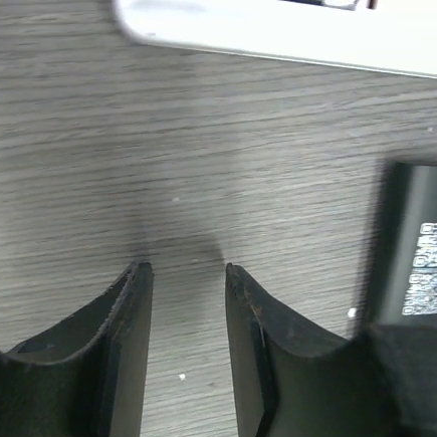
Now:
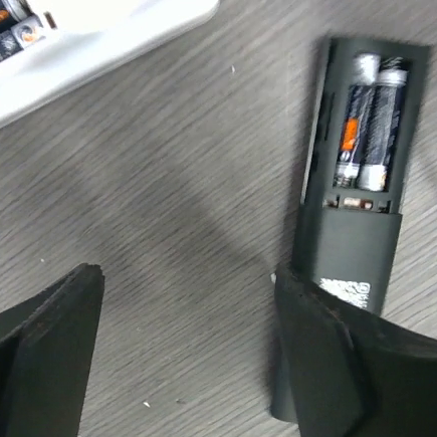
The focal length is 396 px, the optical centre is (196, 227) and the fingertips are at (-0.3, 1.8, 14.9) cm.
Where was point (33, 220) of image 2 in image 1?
[194, 156]
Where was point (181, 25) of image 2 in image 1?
[431, 73]
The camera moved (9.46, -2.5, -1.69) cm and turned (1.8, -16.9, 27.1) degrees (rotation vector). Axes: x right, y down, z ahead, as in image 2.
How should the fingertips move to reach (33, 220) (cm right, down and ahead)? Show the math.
Match in image 1: (194, 156)
Lens distortion: small
Corrected for the turn = (194, 156) rotated by (-1.8, 16.9, -27.1) degrees = (278, 148)
Parallax in x = 278 - 33 = 245 px
Pixels from centre = 278 - 196 = 82 px
Depth = (focal length × move right - pixels from centre × move ahead) / parallax = (396 × 9.46 - 82 × (-1.69)) / 245 = (3746.16 - (-138.58)) / 245 = 3884.74 / 245 = 15.9 cm
Right of the camera = (x - centre x) × depth / focal length = (33 - 196) × 15.9 / 396 = -6.5 cm
Down from the camera = (y - centre y) × depth / focal length = (220 - 227) × 15.9 / 396 = -0.3 cm
Offset = (right, down, depth) - fingertips = (-6.5, -0.3, 15.9) - (-0.3, 1.8, 14.9) = (-6.2, -2.1, 1.0) cm
Between the fingers? no
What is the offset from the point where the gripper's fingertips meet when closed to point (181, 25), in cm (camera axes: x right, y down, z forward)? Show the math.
Match in image 1: (431, 73)
Lens distortion: small
Corrected for the turn = (431, 73) rotated by (-1.8, 16.9, -27.1) degrees = (490, -84)
Parallax in x = 490 - 181 = 309 px
Pixels from centre = 490 - 196 = 294 px
Depth = (focal length × move right - pixels from centre × move ahead) / parallax = (396 × 9.46 - 294 × (-1.69)) / 309 = (3746.16 - (-496.86)) / 309 = 4243.02 / 309 = 13.7 cm
Right of the camera = (x - centre x) × depth / focal length = (181 - 196) × 13.7 / 396 = -0.5 cm
Down from the camera = (y - centre y) × depth / focal length = (25 - 227) × 13.7 / 396 = -7.0 cm
Offset = (right, down, depth) - fingertips = (-0.5, -7.0, 13.7) - (-0.3, 1.8, 14.9) = (-0.2, -8.8, -1.2) cm
Between the fingers? no
